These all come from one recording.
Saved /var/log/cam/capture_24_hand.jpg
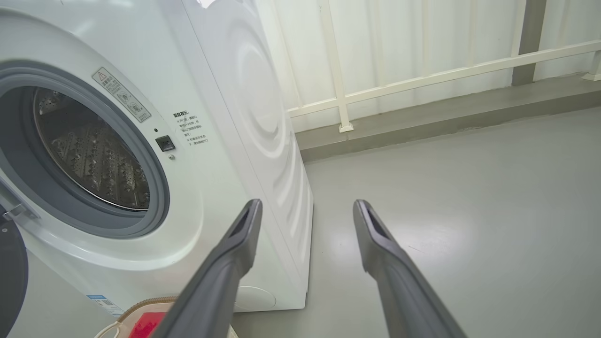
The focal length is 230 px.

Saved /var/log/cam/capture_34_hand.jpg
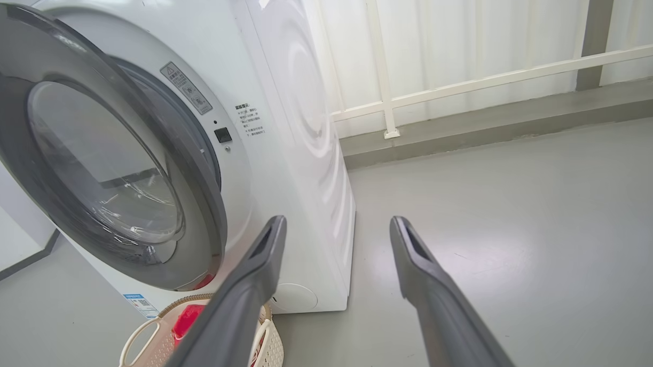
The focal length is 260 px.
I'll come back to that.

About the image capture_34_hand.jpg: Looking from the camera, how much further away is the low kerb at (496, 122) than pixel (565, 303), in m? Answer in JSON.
{"value_m": 0.621}
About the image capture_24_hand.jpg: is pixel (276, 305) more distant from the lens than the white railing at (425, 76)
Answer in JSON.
{"value": false}
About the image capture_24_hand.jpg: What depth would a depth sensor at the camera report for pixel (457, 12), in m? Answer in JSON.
{"value_m": 0.973}
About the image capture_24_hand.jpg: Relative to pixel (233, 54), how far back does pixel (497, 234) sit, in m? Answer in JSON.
{"value_m": 0.181}
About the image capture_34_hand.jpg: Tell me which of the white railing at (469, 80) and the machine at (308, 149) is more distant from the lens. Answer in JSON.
{"value": "white railing"}
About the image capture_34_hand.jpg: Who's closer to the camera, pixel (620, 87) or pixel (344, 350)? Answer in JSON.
{"value": "pixel (344, 350)"}
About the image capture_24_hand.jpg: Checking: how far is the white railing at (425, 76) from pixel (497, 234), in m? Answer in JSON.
{"value_m": 0.779}
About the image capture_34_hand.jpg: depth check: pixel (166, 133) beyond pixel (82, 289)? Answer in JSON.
{"value": false}
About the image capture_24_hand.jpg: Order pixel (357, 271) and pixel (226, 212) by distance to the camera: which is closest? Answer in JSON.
{"value": "pixel (226, 212)"}
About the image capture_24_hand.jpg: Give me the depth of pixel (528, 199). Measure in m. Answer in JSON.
{"value_m": 0.628}
